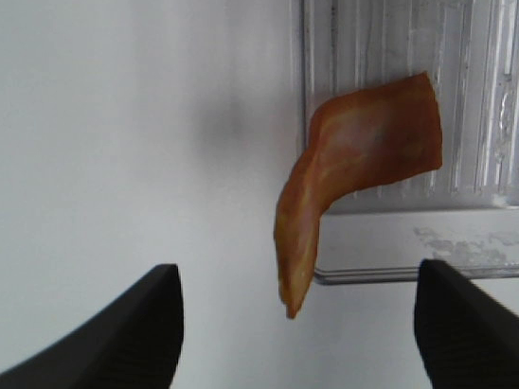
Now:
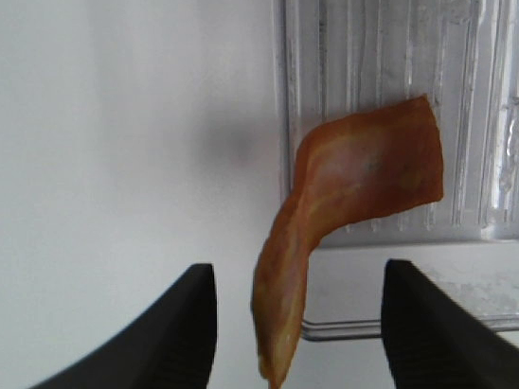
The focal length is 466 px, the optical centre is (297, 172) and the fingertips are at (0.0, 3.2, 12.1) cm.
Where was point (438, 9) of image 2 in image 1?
out of view
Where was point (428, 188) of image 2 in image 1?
[428, 158]
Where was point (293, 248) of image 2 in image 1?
[308, 196]
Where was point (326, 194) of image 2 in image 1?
[336, 162]
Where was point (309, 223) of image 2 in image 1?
[321, 186]
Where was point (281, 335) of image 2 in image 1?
[297, 269]
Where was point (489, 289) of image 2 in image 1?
[481, 245]
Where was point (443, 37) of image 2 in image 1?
[442, 20]
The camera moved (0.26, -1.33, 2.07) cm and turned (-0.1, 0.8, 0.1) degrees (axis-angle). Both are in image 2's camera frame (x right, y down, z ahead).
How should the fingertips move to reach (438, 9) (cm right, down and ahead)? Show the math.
In image 1: out of view, so can't triangulate
Estimated depth ≈ 17.1 cm
Right of the camera = (x − centre x) × depth / focal length = (438 − 297) × 17.1 / 466 = 5.2 cm
Down from the camera = (y − centre y) × depth / focal length = (9 − 172) × 17.1 / 466 = -6.0 cm
Offset = (right, down, depth) − fingertips = (5.2, -6.0, 17.1) − (0.0, 3.2, 12.1) = (5.2, -9.2, 5.0) cm
Would closing now pinch that exact spot? no
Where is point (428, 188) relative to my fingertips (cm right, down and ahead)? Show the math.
In image 1: (428, 158)
Lens distortion: small
Without the rotation = (428, 158) rotated by (0.1, -0.8, -0.1) degrees = (421, 157)
Parallax in y = 157 − 188 = -31 px
Pixels from centre = 157 − 172 = -15 px
Depth = (focal length × move down − pixels from centre × move ahead) / parallax = (466 × (-1.33) − (-15) × 2.07) / (-31) = (-619.78 − (-31.05)) / (-31) = -588.73 / (-31) = 19.0 cm
Right of the camera = (x − centre x) × depth / focal length = (428 − 297) × 19.0 / 466 = 5.3 cm
Down from the camera = (y − centre y) × depth / focal length = (188 − 172) × 19.0 / 466 = 0.7 cm
Offset = (right, down, depth) − fingertips = (5.3, 0.7, 19.0) − (0.0, 3.2, 12.1) = (5.3, -2.5, 6.9) cm
Would closing now pinch that exact spot? no
